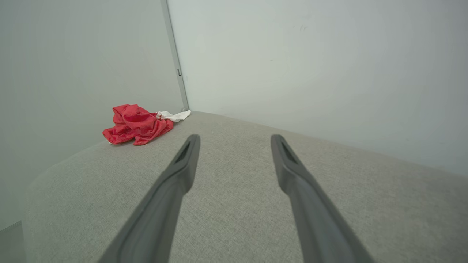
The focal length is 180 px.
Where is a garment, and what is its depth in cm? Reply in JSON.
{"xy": [139, 125], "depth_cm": 42.7}
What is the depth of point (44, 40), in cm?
55.8
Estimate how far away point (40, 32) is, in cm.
54.6
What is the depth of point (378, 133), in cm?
49.8
